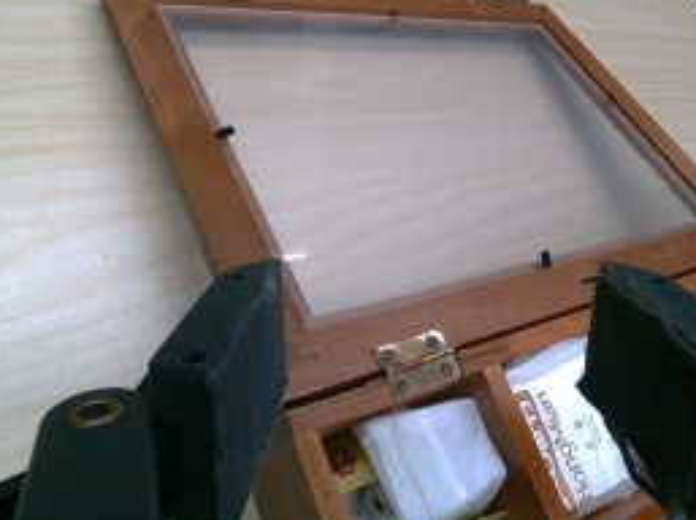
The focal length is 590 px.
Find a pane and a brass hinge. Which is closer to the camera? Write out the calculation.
Pane: at (442, 161), depth ~ 28.5 cm
Brass hinge: at (421, 364), depth ~ 16.8 cm
Comparison: 16.8 < 28.5
Closer: brass hinge
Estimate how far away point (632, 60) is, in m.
0.416
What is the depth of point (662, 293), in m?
0.085
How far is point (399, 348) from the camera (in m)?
0.170
